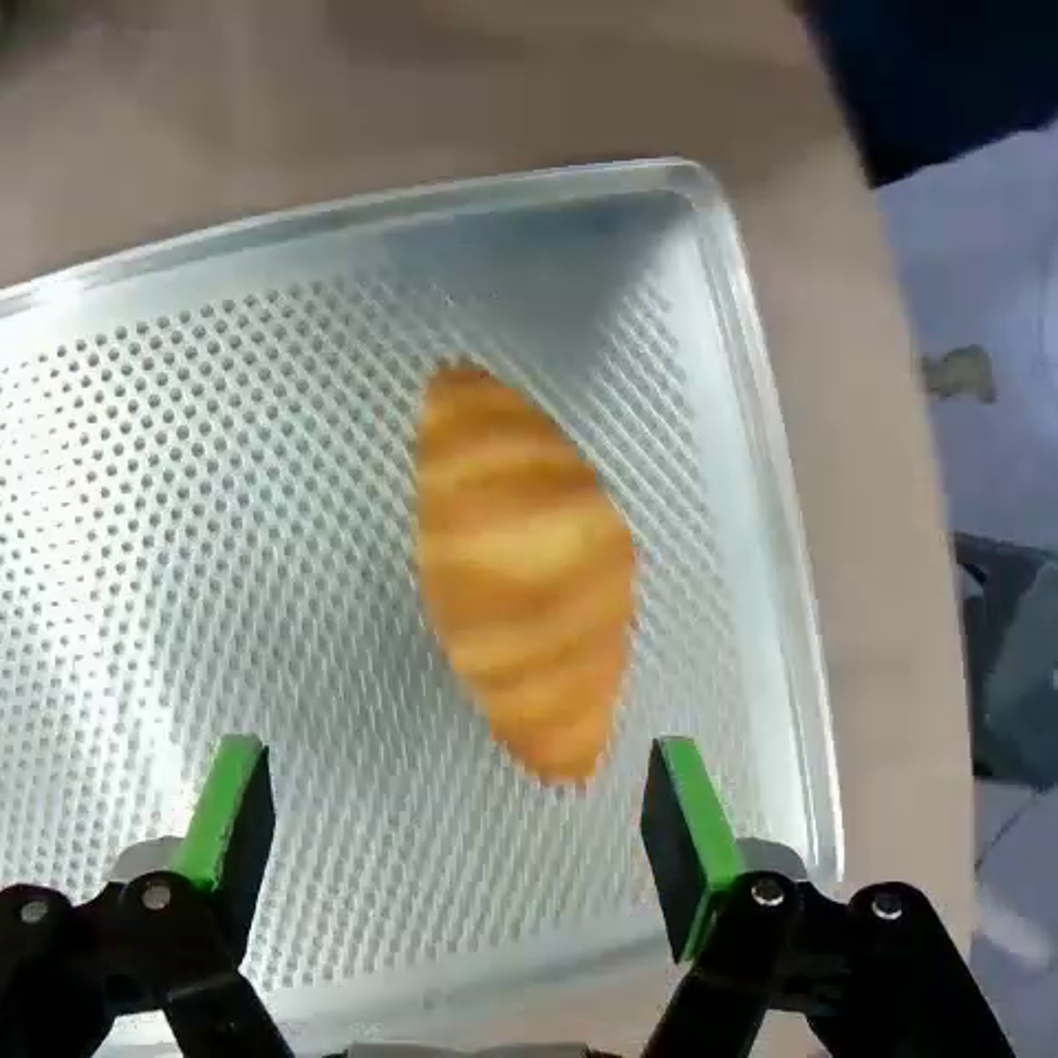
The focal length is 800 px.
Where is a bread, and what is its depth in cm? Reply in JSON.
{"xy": [525, 552], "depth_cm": 23.0}
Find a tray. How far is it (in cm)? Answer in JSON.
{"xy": [84, 523], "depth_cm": 26.5}
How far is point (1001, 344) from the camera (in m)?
1.280
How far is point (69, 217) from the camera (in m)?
0.263
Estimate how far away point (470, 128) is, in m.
0.276
